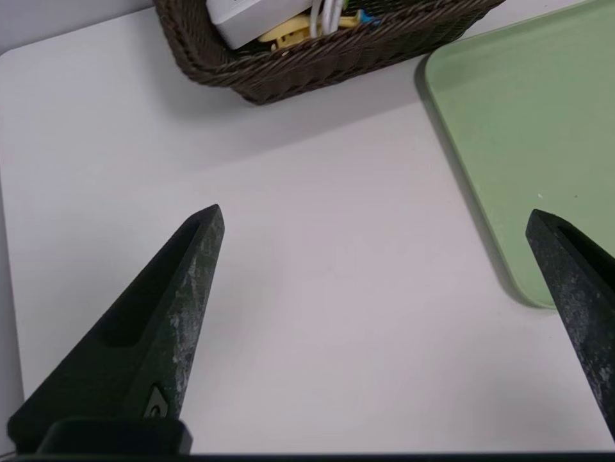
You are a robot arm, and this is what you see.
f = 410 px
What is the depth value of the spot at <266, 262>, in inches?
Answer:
About 14.7in
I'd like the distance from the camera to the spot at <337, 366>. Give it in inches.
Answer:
About 13.4in
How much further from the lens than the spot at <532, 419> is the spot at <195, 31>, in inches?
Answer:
About 2.2in
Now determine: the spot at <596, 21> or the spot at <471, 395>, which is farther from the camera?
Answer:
The spot at <596, 21>
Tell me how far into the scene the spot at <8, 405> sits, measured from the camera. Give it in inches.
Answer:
About 14.5in
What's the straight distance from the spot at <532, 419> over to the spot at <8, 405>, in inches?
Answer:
About 17.1in
